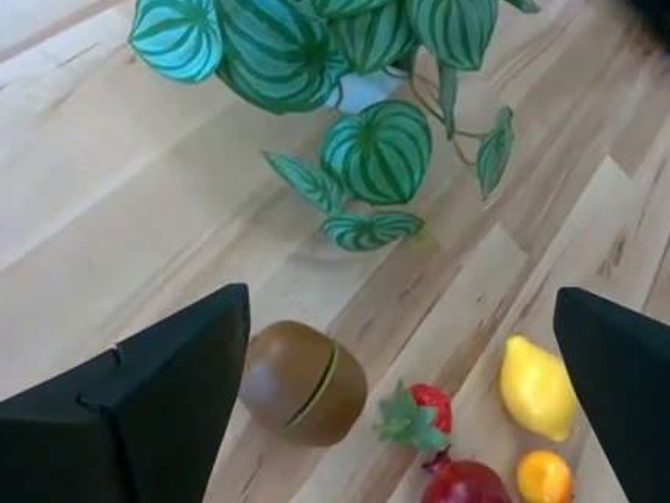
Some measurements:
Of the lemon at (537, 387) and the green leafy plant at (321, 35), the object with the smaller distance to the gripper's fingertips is the green leafy plant.
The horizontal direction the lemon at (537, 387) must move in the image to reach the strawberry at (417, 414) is left.
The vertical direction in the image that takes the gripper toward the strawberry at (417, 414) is down.
